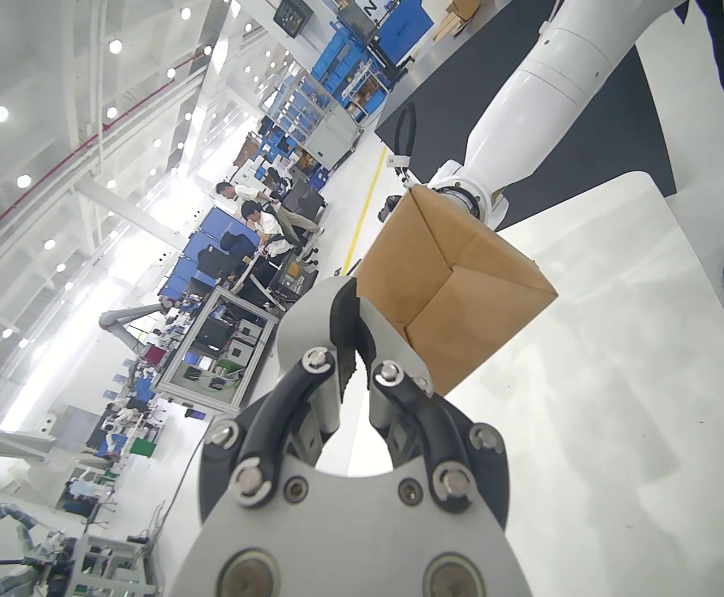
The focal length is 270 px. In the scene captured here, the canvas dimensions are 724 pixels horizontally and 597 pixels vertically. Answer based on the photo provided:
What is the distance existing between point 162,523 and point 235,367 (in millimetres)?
2277

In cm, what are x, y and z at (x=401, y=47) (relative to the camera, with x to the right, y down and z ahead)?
(105.1, -545.1, 550.6)

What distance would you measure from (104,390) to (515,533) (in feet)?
28.656

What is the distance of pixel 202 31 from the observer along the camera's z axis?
6.036 meters

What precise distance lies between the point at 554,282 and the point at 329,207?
4.501m

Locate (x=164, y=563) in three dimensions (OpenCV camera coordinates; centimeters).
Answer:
(-193.1, 268.6, 249.2)

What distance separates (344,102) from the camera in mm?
5803

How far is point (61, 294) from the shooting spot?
5.962m

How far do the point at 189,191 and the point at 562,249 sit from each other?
814.3 centimetres

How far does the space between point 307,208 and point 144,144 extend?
5.401 metres

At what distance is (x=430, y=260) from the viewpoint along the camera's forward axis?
0.493 feet

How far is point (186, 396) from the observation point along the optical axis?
258.1 centimetres

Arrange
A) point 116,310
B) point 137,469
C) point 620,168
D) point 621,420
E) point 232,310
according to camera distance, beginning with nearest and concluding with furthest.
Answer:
1. point 621,420
2. point 620,168
3. point 116,310
4. point 232,310
5. point 137,469

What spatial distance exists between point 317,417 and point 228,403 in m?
3.165

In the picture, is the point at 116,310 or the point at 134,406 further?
the point at 134,406

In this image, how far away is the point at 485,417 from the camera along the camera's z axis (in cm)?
41.4

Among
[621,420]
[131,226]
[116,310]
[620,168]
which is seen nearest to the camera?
[621,420]

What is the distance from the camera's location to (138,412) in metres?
5.879

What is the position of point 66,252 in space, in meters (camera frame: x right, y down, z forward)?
(-6.810, -1.153, 5.968)

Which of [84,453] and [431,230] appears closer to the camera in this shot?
[431,230]

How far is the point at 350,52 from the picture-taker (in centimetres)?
535.8

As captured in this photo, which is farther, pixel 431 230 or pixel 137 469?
pixel 137 469

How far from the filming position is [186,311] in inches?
127.77
